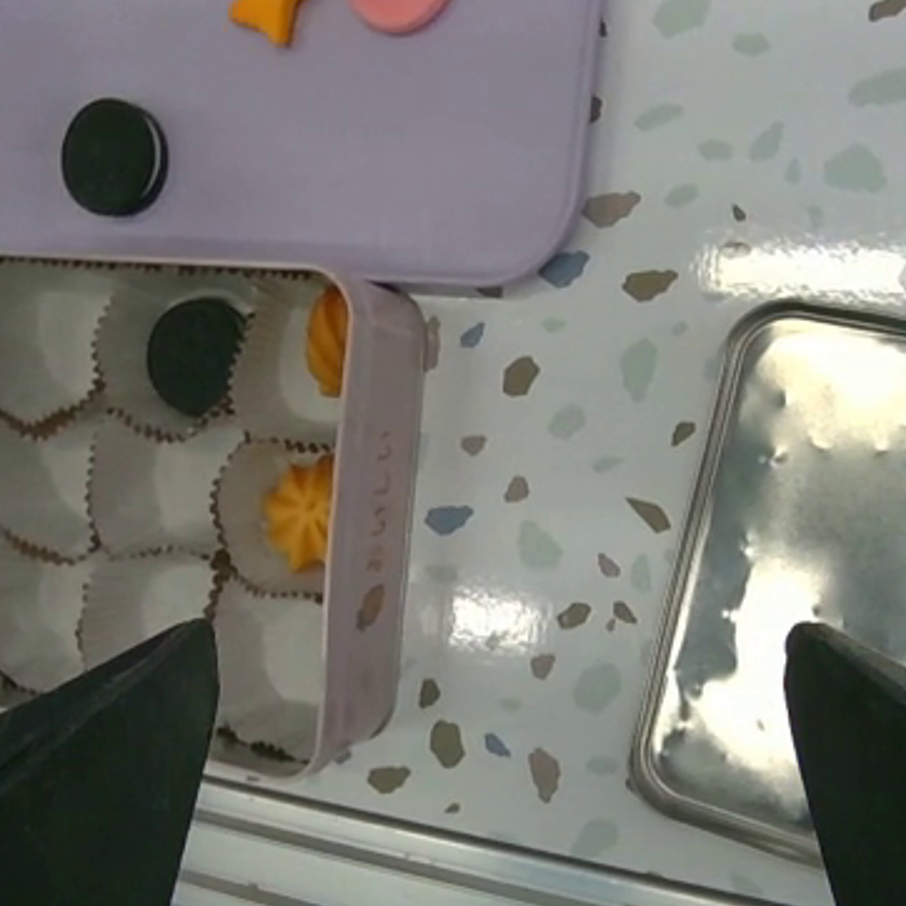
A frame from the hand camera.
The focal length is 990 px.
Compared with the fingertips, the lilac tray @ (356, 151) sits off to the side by 5.7 cm left.
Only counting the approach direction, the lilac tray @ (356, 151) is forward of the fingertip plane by 27.0 cm.
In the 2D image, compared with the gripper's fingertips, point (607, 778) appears lower.
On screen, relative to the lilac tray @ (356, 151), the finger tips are lower.
